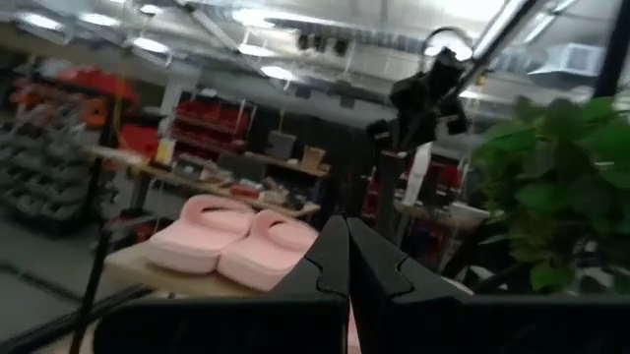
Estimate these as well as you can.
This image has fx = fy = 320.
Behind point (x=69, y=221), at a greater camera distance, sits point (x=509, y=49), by 0.58 metres.
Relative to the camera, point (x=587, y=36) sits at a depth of 2.91 metres.
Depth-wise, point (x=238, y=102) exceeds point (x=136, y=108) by 2.05 metres.
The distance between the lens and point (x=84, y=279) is 2.20 metres.
